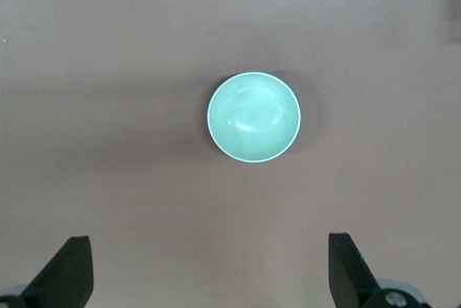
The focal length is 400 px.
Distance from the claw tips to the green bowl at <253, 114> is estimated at 44.7 cm.
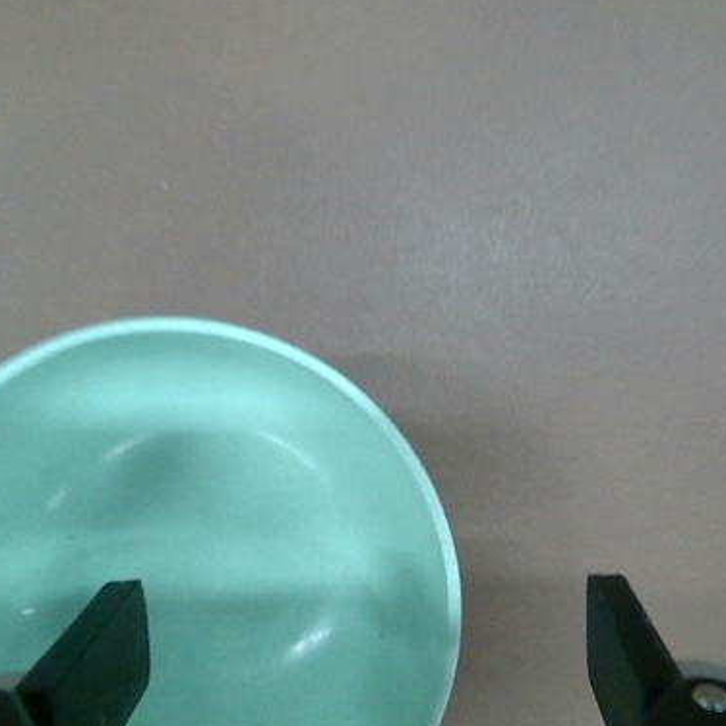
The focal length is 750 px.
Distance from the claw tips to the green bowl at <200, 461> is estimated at 5.9 cm.
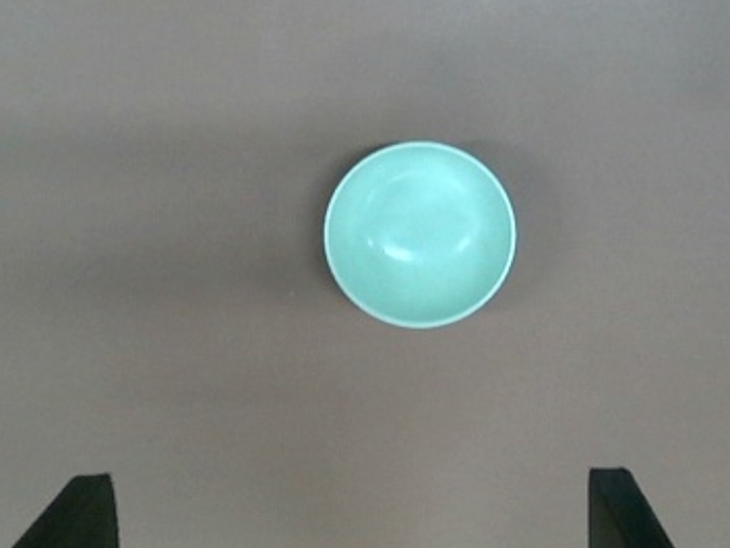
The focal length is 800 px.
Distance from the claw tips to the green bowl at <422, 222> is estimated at 42.6 cm.
